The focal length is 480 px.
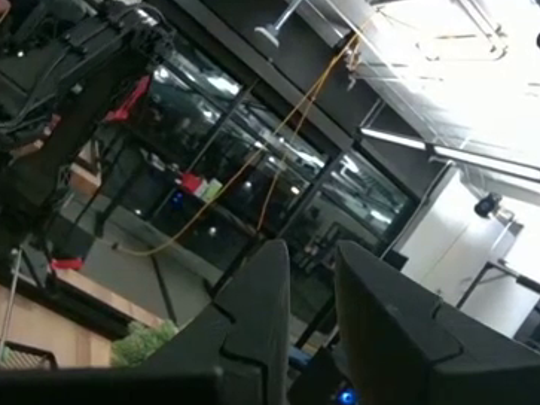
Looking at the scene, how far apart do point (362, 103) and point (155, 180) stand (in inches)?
85.92

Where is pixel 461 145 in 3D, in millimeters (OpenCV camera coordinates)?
(1772, -531, 4430)

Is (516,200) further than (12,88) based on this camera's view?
Yes

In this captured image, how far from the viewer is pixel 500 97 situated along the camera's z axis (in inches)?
146.44

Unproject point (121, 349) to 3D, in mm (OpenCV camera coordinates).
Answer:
(-166, 163, 552)

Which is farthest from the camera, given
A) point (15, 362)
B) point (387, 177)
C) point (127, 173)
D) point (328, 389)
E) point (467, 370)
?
point (387, 177)

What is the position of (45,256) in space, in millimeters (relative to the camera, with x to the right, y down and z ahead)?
(-332, 79, 723)

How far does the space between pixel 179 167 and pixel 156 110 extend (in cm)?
53.9

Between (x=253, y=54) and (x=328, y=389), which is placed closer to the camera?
(x=328, y=389)

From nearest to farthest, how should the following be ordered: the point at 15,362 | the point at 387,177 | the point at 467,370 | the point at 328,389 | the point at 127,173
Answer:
the point at 467,370, the point at 15,362, the point at 328,389, the point at 127,173, the point at 387,177

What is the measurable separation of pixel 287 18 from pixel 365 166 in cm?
163.1

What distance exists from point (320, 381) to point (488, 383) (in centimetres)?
375.4

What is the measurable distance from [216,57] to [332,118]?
1.28m

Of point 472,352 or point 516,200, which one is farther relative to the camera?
point 516,200

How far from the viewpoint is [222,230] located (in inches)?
178.55

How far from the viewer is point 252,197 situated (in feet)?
15.05

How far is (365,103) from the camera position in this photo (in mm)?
4881

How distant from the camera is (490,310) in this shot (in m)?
4.39

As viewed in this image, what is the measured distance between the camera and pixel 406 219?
5.00 meters

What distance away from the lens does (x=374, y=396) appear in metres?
0.08

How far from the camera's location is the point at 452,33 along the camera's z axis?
3585 mm

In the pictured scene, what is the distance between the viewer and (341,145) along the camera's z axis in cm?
483.2
